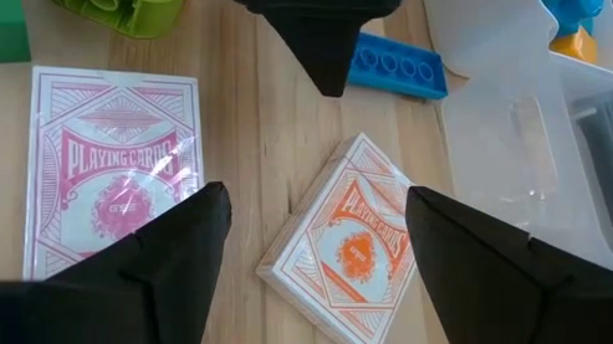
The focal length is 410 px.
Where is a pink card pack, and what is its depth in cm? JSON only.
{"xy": [112, 173], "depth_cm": 15.6}
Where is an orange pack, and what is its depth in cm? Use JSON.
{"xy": [348, 242], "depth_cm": 19.5}
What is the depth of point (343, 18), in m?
0.149
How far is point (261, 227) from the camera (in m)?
0.197
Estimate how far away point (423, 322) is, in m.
0.223
